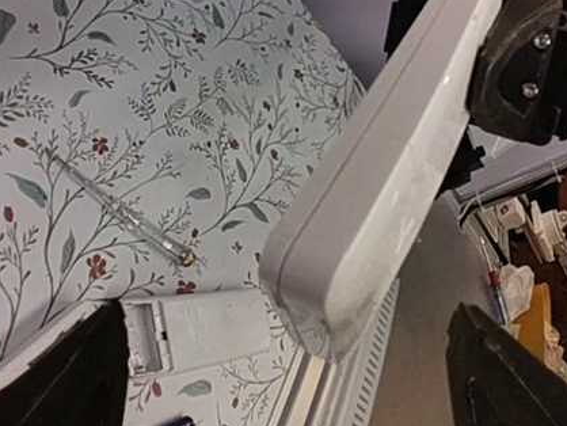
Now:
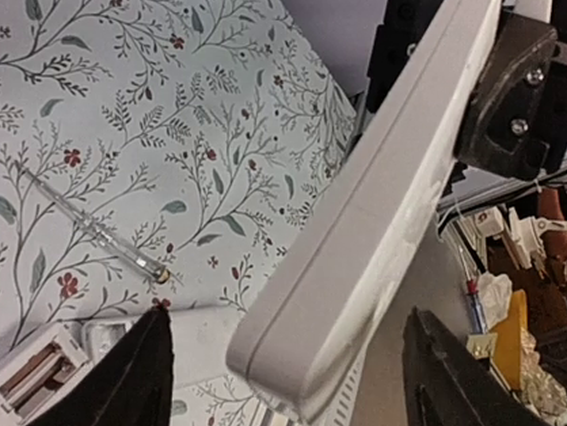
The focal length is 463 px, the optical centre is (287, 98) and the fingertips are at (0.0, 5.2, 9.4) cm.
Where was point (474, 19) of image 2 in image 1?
out of view
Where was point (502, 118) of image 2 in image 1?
[513, 81]
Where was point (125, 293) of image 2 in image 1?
[152, 275]
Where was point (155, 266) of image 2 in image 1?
[181, 249]
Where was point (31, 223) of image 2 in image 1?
[62, 207]
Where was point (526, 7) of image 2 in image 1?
out of view
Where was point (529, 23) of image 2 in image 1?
out of view
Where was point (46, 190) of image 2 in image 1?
[76, 176]
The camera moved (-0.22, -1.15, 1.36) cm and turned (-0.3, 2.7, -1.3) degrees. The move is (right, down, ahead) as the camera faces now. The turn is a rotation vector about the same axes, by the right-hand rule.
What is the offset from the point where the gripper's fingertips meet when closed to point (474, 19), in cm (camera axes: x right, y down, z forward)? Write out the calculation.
Same point in image 1: out of view, so can't triangulate
Depth ≈ 12.0 cm
Right of the camera ≈ 5.2 cm
Down from the camera ≈ -2.2 cm
Offset = (right, down, depth) − fingertips = (5.2, -2.2, 12.0) − (0.0, 5.2, 9.4) = (5.2, -7.4, 2.6) cm
Is that point where the fingertips would close? no
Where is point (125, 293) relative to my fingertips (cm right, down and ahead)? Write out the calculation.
Same point in image 1: (152, 275)
Lens distortion: too large to triangulate
Depth ≈ 28.0 cm
Right of the camera ≈ -10.9 cm
Down from the camera ≈ 13.2 cm
Offset = (right, down, depth) − fingertips = (-10.9, 13.2, 28.0) − (0.0, 5.2, 9.4) = (-10.9, 8.0, 18.6) cm
Is that point where the fingertips would close? no
